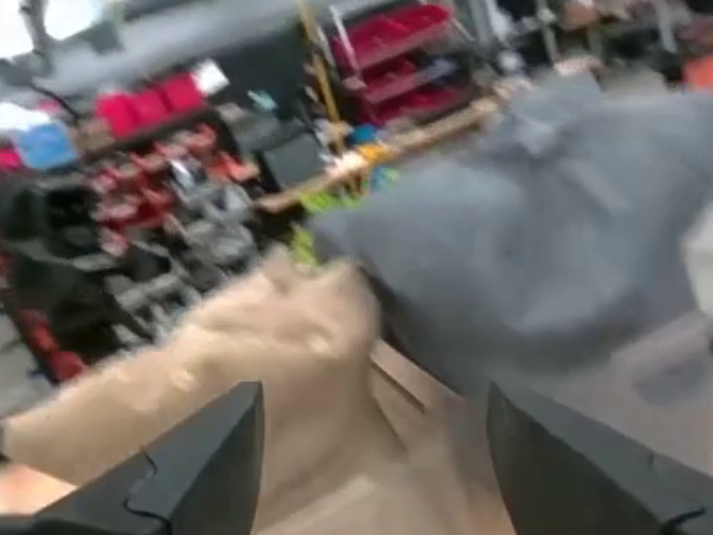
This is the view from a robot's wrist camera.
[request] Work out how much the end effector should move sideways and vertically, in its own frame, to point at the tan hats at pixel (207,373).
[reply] 5.9 cm to the left; 6.0 cm down
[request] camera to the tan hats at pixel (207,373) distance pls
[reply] 24.9 cm
